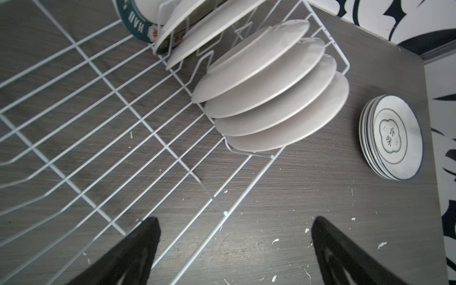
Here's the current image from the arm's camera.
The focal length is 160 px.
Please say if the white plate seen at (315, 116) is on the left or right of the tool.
Right, as far as I can tell.
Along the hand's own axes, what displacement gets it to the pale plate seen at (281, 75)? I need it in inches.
In gripper coordinates, the offset from the fingertips to the pale plate seen at (281, 75) is 1.9 in to the right, 2.7 in up and 4.3 in forward.
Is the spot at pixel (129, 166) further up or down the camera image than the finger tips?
The spot at pixel (129, 166) is further up in the camera image.
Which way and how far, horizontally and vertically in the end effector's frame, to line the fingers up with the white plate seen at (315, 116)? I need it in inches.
Move the gripper 3.4 in to the right and 1.3 in up.
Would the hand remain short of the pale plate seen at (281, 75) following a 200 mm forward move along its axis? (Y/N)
N
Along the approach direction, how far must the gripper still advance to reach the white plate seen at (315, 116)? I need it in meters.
0.092 m more.
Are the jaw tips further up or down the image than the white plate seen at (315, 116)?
In the image, the jaw tips appear further down.
